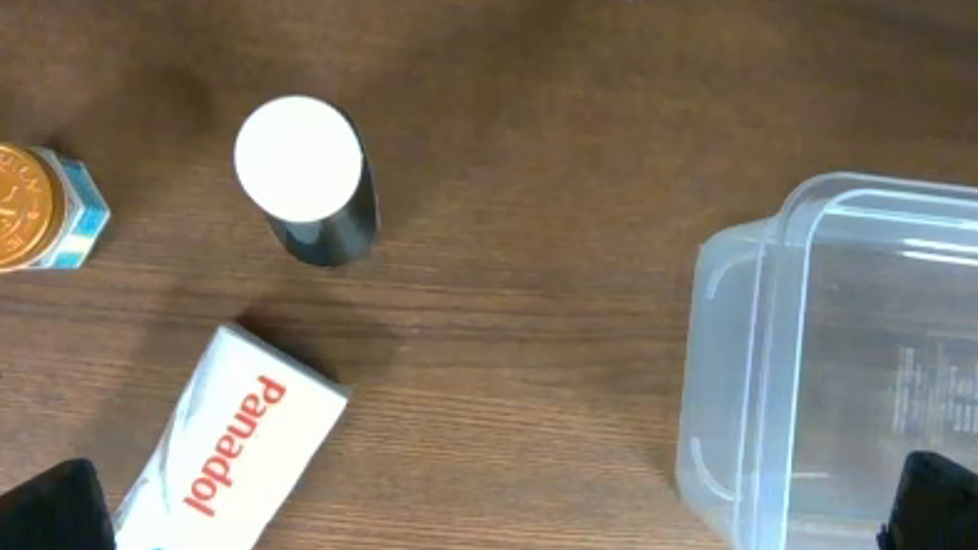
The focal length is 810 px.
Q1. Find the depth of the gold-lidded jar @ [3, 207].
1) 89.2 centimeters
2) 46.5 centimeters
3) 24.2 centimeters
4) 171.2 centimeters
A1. 3) 24.2 centimeters

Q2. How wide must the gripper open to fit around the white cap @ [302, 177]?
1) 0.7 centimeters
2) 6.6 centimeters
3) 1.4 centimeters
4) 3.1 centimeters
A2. 4) 3.1 centimeters

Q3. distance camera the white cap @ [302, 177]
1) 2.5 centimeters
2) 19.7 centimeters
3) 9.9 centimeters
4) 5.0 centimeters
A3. 2) 19.7 centimeters

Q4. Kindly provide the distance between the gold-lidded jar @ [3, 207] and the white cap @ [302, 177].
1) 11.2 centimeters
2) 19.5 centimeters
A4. 1) 11.2 centimeters

